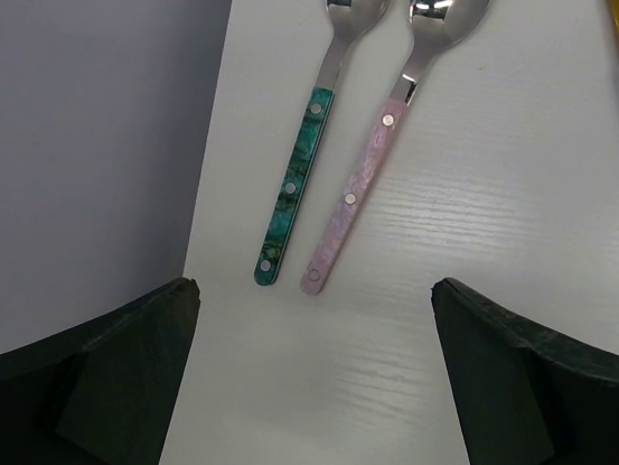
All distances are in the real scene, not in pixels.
Q: Please give distance of the spot at <160, 399> from the spot at <423, 399>.
A: I'd say 15.0 centimeters.
Q: So which is further, the spot at <203, 238> or the spot at <616, 215>?
A: The spot at <203, 238> is more distant.
Q: Checking: how far is the spot at <423, 399> from my camera right now?
A: It's roughly 22.5 centimeters from the lens.
Q: Is the spot at <423, 398> located more distant from the camera compared to the spot at <160, 399>?
A: Yes
Q: What's the straight distance from the spot at <410, 170> over to the spot at <341, 371>?
A: It comes to 11.6 centimeters.
Q: is the camera less than 50 centimeters away from the spot at <341, 371>
A: Yes
Q: what is distance of the spot at <410, 170> to the camera
A: About 23.6 centimeters from the camera.
